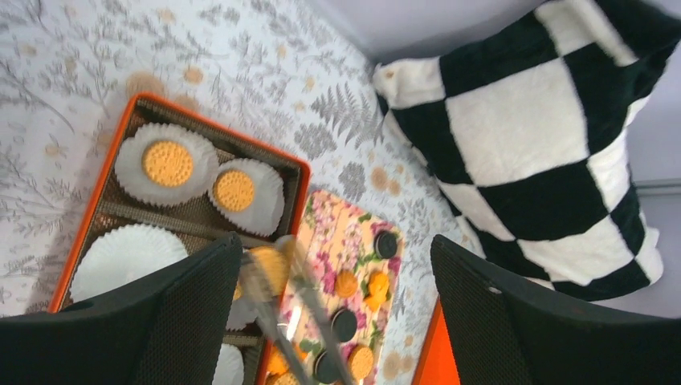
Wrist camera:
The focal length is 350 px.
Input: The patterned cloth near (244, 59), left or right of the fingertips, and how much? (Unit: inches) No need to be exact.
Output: left by 5
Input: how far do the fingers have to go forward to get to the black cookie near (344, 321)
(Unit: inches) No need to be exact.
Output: 4
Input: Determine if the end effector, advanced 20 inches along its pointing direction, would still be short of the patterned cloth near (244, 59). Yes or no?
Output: no
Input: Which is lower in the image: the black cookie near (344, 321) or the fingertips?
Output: the black cookie near (344, 321)
